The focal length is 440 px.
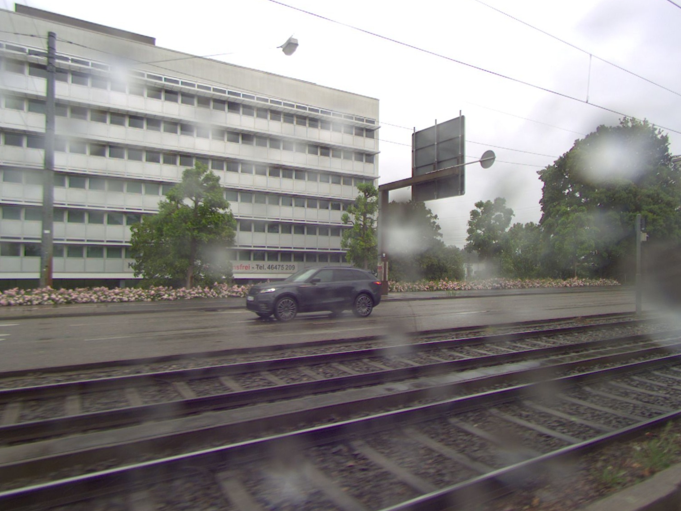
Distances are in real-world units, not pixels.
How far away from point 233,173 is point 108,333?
44.3 metres

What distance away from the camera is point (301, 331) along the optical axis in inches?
432

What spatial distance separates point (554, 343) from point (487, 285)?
23.3 metres

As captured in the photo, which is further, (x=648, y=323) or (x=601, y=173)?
(x=601, y=173)

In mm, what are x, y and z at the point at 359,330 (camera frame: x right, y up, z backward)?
(456, -1801, -11025)

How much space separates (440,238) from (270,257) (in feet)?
68.7

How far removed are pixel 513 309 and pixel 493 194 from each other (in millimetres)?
18757

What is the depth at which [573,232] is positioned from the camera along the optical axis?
38704mm

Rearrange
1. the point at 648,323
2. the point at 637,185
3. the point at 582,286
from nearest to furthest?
the point at 648,323
the point at 582,286
the point at 637,185

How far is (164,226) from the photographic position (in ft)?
68.1

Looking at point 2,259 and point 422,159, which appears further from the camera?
point 2,259

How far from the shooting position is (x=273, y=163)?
55.3 m

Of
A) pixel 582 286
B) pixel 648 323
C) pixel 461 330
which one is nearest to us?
pixel 461 330

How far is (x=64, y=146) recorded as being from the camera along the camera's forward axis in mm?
43452

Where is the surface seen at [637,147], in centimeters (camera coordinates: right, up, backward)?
(2943, 1037, -4505)

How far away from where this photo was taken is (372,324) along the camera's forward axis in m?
12.3

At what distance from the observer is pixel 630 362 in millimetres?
7733

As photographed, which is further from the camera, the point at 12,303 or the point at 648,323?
the point at 12,303

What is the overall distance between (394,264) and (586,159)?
68.9ft

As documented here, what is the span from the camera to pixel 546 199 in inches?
1957

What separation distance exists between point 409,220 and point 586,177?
17900 mm

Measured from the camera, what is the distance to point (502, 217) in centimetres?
3282

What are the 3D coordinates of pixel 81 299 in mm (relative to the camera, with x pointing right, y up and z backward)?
(-10954, -1798, -18256)
